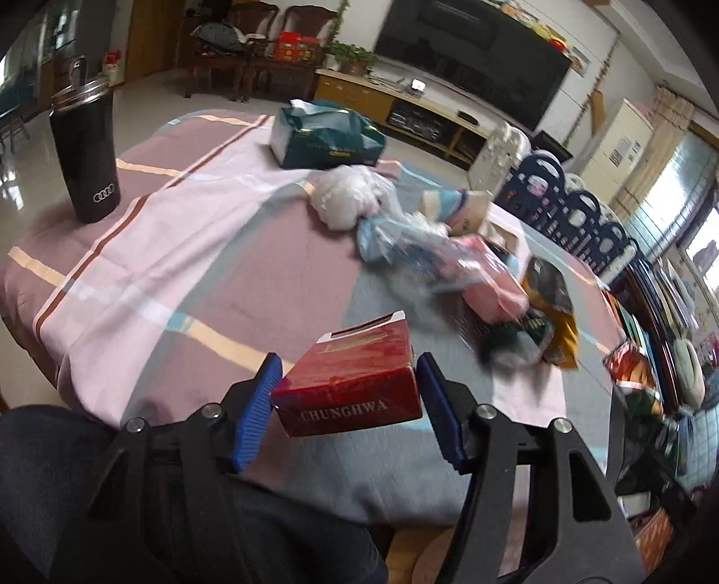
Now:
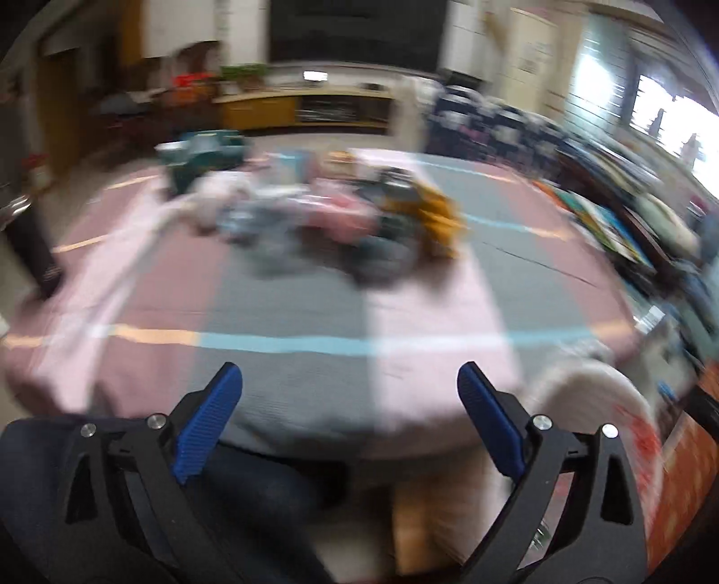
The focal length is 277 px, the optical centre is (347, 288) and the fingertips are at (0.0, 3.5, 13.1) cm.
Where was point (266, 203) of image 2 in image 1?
[418, 235]
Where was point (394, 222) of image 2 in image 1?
[544, 326]
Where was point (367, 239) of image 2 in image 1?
[521, 335]
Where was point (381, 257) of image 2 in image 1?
[520, 353]
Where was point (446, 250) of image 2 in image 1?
[557, 359]
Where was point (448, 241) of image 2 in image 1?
[569, 355]
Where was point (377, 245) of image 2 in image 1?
[524, 342]
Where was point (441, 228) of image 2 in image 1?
[569, 343]
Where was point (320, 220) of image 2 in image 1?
[476, 290]
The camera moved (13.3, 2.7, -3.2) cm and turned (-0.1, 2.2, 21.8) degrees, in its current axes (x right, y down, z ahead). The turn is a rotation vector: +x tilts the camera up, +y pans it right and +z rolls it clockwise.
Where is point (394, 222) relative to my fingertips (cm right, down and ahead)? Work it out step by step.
Match in image 1: (544, 326)
Lens distortion: too large to triangulate
Depth ≈ 25.4 cm
Right of the camera ≈ 4.4 cm
Down from the camera ≈ -6.3 cm
From the fingertips = (right, down, depth) - fingertips = (4.4, -6.3, 25.4) - (0.0, 3.5, 13.1) = (4.4, -9.8, 12.3) cm
Would the fingertips close on that exact spot? no
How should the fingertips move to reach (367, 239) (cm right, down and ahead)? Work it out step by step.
Match in image 1: (521, 335)
Lens distortion: too large to triangulate
Depth ≈ 25.1 cm
Right of the camera ≈ 1.9 cm
Down from the camera ≈ -4.6 cm
From the fingertips = (right, down, depth) - fingertips = (1.9, -4.6, 25.1) - (0.0, 3.5, 13.1) = (1.9, -8.1, 12.0) cm
Would the fingertips close on that exact spot? no
